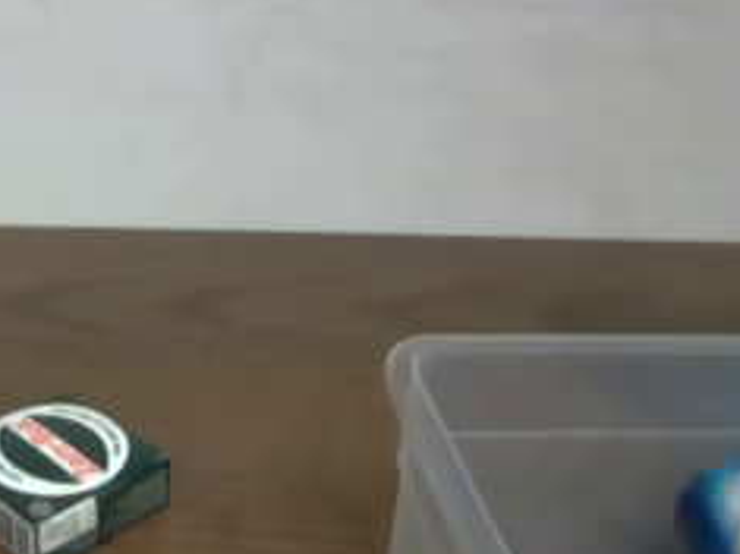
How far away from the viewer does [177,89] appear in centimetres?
58.3

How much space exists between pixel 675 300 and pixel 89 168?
0.34 m

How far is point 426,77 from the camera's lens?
2.012 ft

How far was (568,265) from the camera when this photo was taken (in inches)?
25.27

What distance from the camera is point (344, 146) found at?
2.031ft

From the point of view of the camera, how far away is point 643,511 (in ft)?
1.20

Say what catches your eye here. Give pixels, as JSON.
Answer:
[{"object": "green-white ring", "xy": [55, 480]}]

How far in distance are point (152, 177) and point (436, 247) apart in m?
0.18

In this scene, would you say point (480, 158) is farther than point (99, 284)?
Yes

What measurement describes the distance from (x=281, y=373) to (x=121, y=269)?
0.432 feet

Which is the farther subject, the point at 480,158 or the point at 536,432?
the point at 480,158

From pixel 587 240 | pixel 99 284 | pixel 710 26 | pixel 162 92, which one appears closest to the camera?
pixel 99 284

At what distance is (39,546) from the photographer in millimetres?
328

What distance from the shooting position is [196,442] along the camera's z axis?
16.63 inches

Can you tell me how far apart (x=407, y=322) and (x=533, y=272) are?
0.366 feet

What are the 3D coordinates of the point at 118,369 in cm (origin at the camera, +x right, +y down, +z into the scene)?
(-11.7, 4.3, 46.3)

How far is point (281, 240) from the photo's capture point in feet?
2.04

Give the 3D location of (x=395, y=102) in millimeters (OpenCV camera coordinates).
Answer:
(11, -99, 615)
